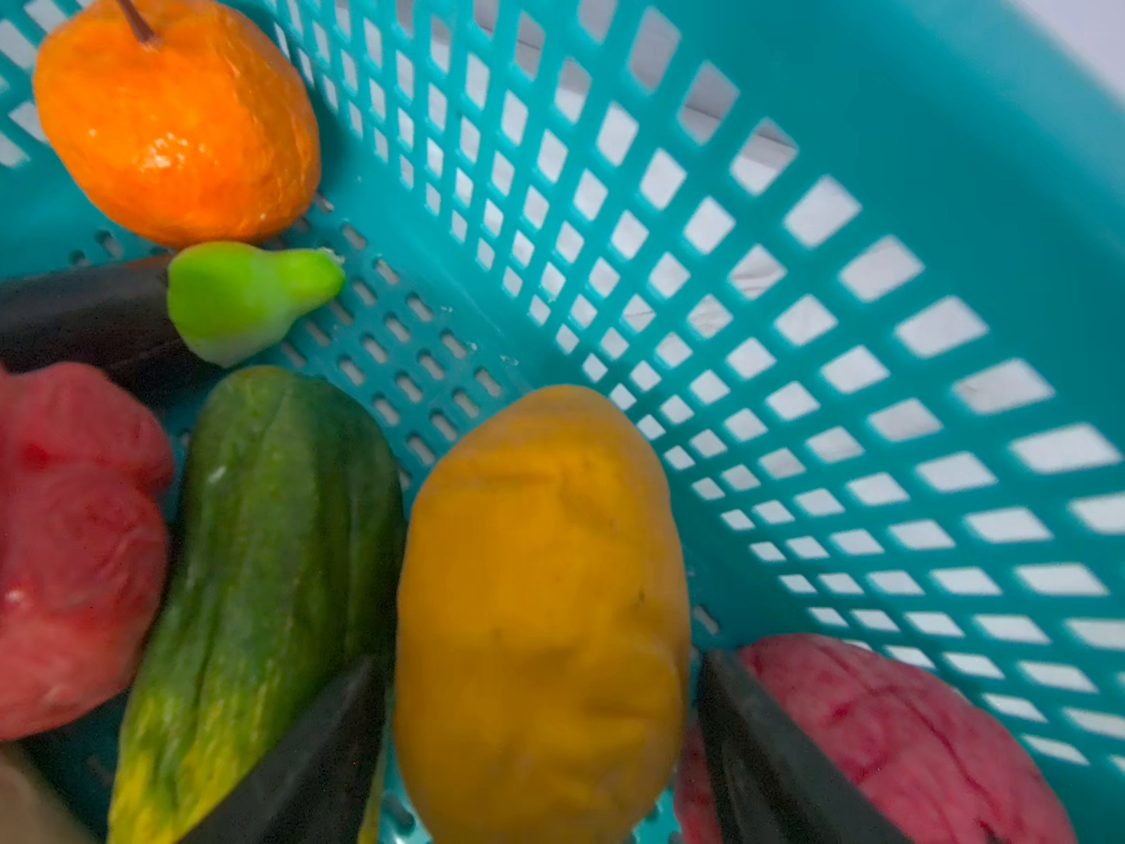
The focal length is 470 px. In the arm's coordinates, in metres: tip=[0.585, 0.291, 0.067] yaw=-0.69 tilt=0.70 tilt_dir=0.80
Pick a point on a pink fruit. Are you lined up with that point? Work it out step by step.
Pink fruit: pixel (926, 754)
Spot straight below the gripper: (530, 679)
Gap right in the picture ~ 0.068 m
Gap up in the picture ~ -0.010 m
Picture right, in the arm's axes = (cos(yaw), sin(yaw)) = (cos(-0.69), sin(-0.69)) = (0.771, -0.637)
Picture up, in the arm's axes = (-sin(yaw), cos(yaw)) = (0.637, 0.771)
Move = gap right * picture right + gap up * picture up = 0.068 * (0.771, -0.637) + (-0.010) * (0.637, 0.771) = (0.046, -0.051) m
New position = tip + move = (0.585, 0.291) + (0.046, -0.051) = (0.631, 0.240) m
Length of the move = sqrt(0.046**2 + (-0.051)**2) = 0.069 m
Lined up (within 0.02 m)? 0.069 >= 0.02, so no
